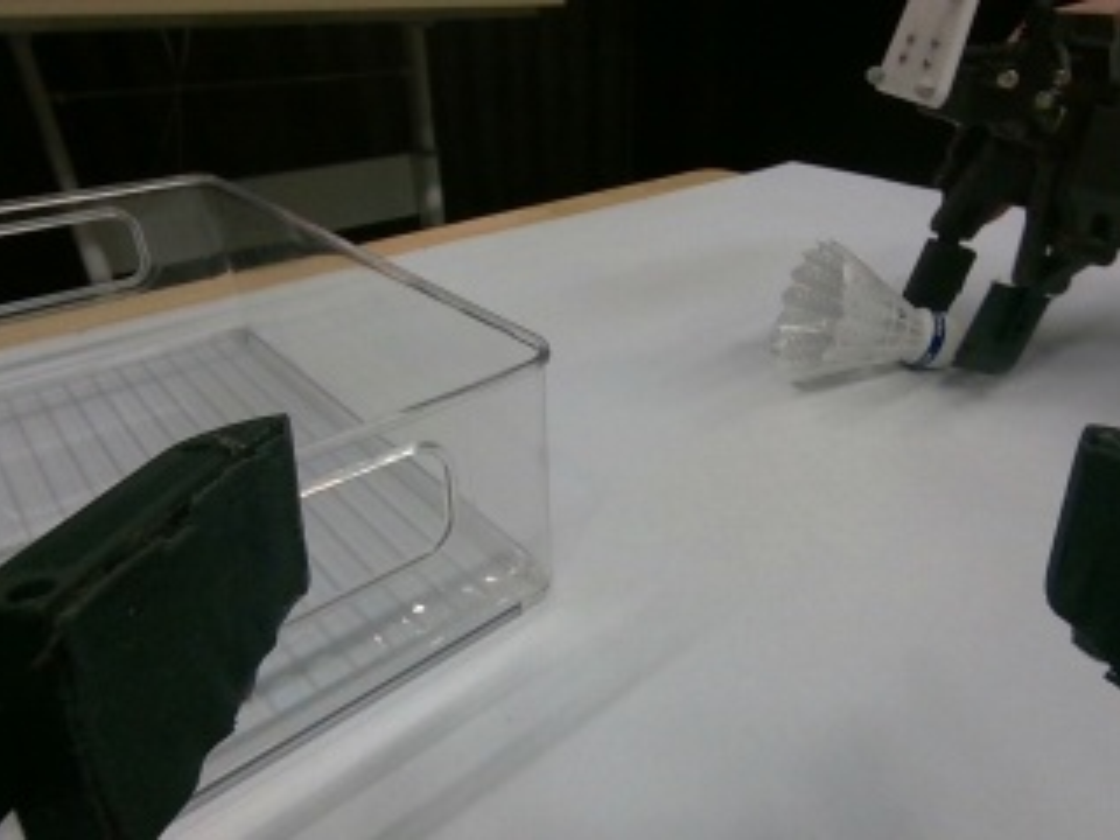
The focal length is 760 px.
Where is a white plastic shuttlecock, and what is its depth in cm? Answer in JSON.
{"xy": [848, 327], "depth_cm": 32.3}
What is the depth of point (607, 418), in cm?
31.3
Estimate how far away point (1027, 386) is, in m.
0.34
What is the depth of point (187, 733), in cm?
6.8
